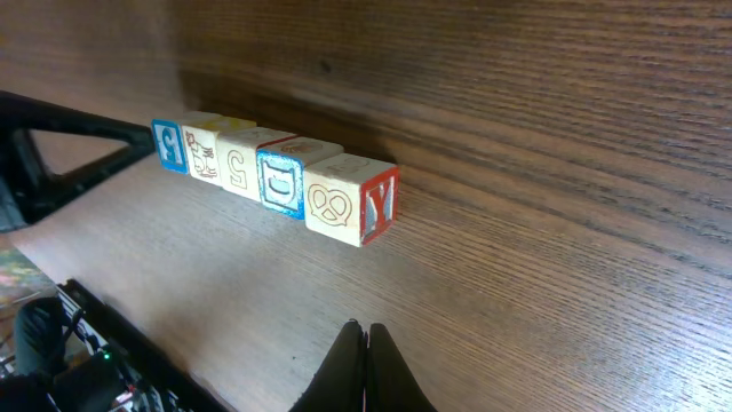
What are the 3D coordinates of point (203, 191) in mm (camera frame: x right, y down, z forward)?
(-117, -10, 272)

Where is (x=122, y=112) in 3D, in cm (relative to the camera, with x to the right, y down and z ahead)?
(-19.8, -7.6, 30.3)

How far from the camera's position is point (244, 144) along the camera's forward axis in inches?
7.01

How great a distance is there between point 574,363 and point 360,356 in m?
0.119

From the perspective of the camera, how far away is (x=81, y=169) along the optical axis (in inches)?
8.74

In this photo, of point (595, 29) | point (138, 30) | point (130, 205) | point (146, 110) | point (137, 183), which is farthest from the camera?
point (130, 205)

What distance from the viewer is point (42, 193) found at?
0.203 meters

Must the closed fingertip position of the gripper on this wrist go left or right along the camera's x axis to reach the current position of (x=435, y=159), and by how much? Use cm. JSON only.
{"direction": "right", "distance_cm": 3.1}

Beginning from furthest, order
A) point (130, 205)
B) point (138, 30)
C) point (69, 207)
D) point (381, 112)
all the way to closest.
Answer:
point (69, 207) → point (130, 205) → point (138, 30) → point (381, 112)

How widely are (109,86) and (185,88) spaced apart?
0.111 m

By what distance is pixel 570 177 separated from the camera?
13.0 centimetres

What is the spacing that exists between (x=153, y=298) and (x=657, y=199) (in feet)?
1.446

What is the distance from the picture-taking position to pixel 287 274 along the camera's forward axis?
24.5 centimetres

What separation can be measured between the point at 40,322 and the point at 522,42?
6.886 feet

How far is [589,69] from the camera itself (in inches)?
4.59

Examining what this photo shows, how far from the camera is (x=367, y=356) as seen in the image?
0.262ft

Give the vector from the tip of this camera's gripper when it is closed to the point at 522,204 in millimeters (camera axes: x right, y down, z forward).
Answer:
(62, -35, 48)

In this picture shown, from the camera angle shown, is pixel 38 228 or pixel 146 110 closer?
pixel 146 110

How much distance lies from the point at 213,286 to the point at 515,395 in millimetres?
242

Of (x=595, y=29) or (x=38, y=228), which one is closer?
(x=595, y=29)

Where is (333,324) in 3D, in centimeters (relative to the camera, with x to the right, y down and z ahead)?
(-1.9, 7.6, 23.6)

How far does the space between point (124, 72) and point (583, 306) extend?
1.090ft

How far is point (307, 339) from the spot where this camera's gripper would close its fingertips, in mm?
177

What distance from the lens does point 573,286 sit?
142 mm

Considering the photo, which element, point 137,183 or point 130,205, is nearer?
point 137,183

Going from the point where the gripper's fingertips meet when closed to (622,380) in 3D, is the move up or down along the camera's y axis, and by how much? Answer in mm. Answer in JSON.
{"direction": "down", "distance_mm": 33}

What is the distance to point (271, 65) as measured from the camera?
0.193 meters
